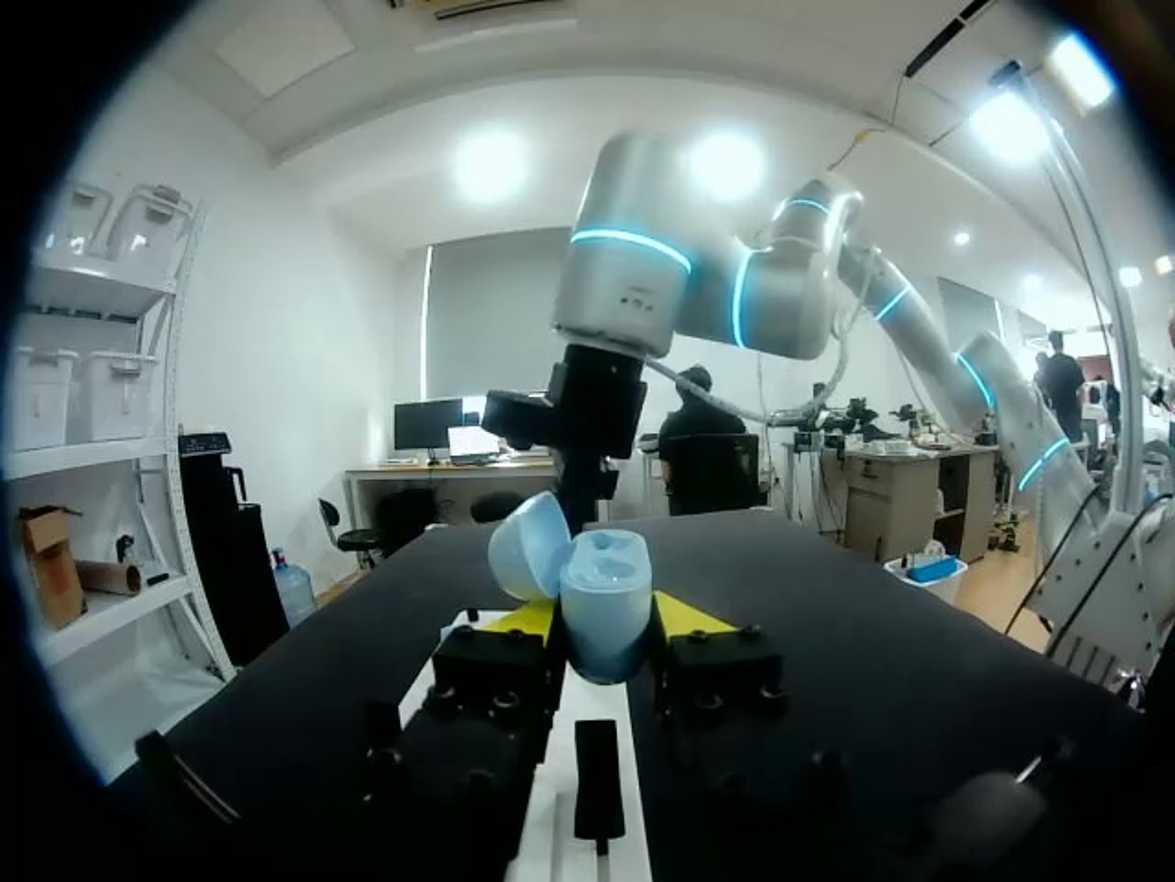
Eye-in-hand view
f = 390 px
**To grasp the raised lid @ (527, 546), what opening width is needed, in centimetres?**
2.5 cm

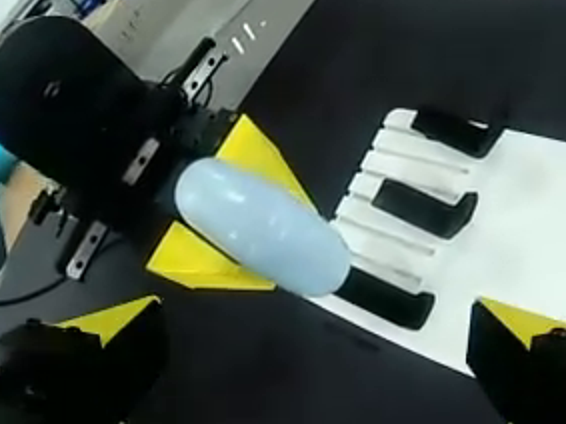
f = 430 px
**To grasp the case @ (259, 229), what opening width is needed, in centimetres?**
2.4 cm

